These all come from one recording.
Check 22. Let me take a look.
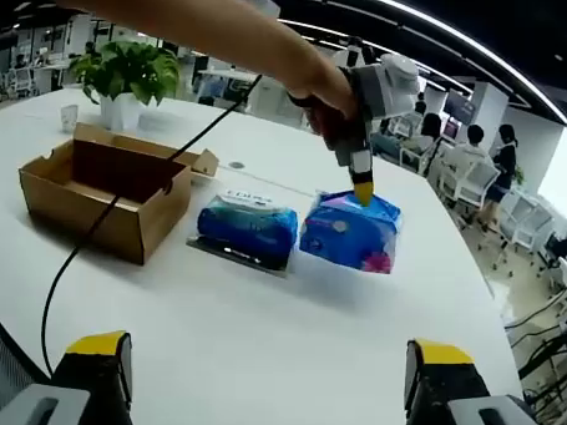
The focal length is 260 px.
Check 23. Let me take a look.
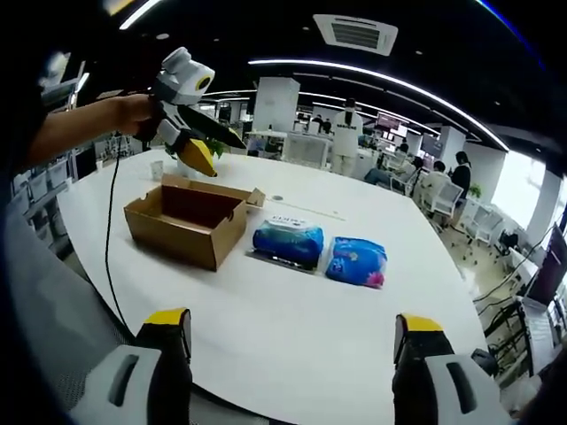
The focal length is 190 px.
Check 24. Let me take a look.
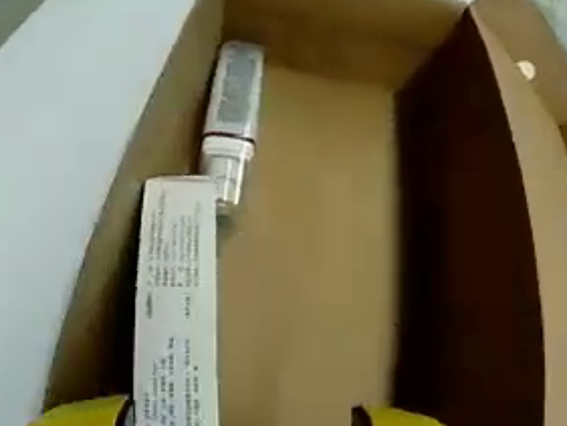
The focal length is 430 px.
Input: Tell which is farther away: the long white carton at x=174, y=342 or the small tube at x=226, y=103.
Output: small tube
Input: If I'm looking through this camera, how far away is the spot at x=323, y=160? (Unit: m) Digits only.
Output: 0.254
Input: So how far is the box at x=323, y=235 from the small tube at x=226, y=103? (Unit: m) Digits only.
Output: 0.088
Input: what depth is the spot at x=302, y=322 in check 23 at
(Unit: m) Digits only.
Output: 0.278
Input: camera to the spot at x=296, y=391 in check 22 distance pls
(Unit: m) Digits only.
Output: 0.231
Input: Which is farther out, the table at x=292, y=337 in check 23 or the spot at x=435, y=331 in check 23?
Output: table at x=292, y=337 in check 23
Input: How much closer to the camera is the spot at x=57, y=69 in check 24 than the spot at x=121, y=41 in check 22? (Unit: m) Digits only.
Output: 0.266
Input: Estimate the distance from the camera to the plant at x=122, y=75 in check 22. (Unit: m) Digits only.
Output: 0.571
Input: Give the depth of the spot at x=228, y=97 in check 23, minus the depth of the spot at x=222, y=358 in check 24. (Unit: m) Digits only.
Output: 4.584
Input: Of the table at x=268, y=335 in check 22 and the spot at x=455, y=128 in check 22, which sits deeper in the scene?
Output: spot at x=455, y=128 in check 22
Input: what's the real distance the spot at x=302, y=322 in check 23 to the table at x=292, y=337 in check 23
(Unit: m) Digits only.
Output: 0.034
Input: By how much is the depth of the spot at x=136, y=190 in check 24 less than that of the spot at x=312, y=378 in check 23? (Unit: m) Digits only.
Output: 0.050
